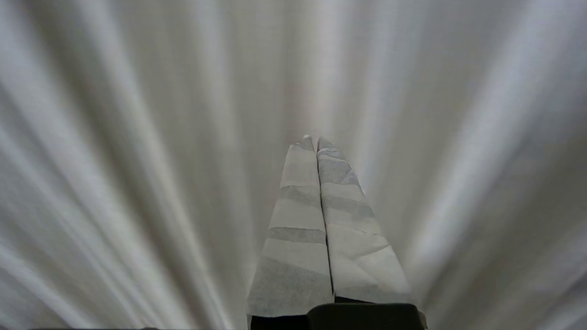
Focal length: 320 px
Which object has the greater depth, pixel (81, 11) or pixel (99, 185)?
pixel (99, 185)
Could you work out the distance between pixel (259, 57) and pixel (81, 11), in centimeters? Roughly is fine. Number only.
19
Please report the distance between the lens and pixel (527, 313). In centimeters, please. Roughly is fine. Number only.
59
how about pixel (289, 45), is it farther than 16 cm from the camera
Yep
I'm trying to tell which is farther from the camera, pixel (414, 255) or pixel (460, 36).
pixel (414, 255)
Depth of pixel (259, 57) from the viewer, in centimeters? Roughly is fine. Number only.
36
